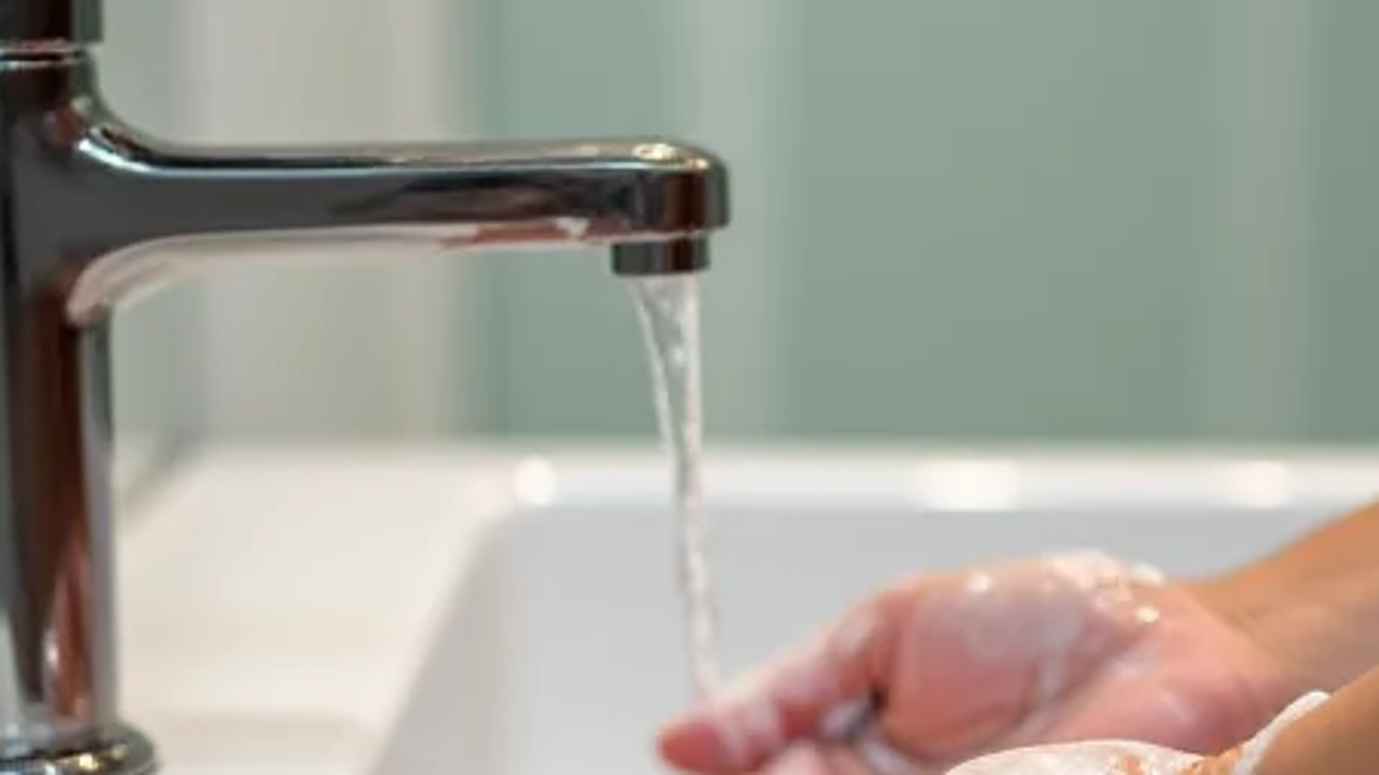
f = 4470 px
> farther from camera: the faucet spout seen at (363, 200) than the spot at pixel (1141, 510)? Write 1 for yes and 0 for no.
0
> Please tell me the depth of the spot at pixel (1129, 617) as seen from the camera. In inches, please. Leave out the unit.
32.7
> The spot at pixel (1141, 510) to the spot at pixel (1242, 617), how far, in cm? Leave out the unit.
15.6
